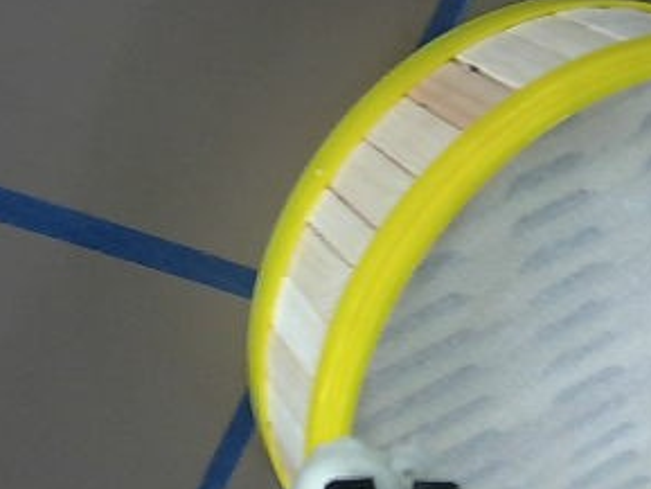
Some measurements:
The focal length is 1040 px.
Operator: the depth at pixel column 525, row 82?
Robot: Around 28.5 cm
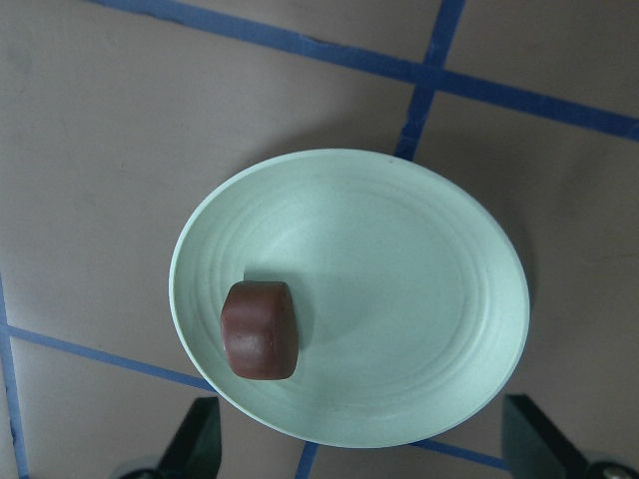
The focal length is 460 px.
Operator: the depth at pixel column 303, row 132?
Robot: Around 23.9 cm
